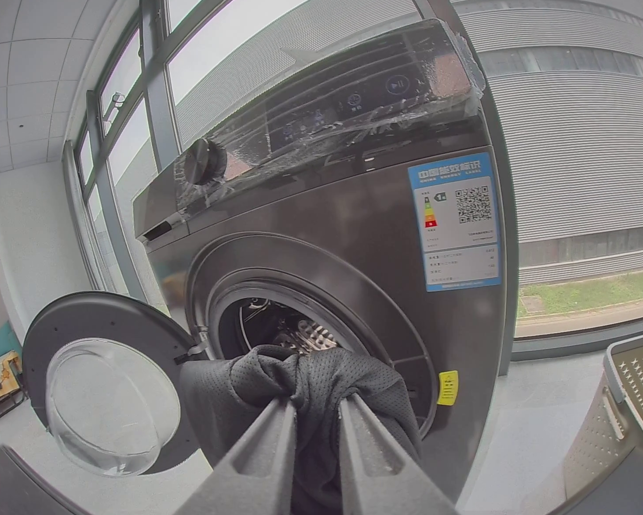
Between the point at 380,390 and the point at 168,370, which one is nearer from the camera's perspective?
the point at 380,390

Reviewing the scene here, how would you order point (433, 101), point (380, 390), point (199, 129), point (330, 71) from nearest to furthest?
1. point (380, 390)
2. point (433, 101)
3. point (330, 71)
4. point (199, 129)

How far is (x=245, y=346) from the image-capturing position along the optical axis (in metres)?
0.46

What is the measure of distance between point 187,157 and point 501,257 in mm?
364

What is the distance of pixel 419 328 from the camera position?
0.693ft

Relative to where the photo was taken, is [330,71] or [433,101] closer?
[433,101]

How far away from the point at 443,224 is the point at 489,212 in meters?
0.04

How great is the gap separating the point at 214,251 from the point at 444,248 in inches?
11.27

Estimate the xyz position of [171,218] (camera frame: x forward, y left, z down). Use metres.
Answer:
(0.316, 0.235, -0.064)

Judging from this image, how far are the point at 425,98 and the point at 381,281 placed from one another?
0.16 m

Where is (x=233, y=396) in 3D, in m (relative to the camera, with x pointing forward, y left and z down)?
(0.077, 0.035, 0.055)

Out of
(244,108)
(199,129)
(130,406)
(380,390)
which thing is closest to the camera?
(380,390)

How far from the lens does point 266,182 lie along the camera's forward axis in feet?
0.75

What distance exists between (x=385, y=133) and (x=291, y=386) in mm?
185

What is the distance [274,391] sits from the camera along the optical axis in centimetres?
7.3

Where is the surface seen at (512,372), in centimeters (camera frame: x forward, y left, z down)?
(63.8, -71.1, 41.3)

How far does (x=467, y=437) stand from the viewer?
0.713ft

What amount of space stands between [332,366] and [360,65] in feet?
0.74

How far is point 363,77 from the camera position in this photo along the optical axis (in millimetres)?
164

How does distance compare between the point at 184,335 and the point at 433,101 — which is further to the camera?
the point at 184,335

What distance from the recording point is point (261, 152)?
0.717 feet

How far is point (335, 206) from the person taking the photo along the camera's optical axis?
0.691 feet

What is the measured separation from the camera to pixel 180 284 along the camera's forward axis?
0.38 meters
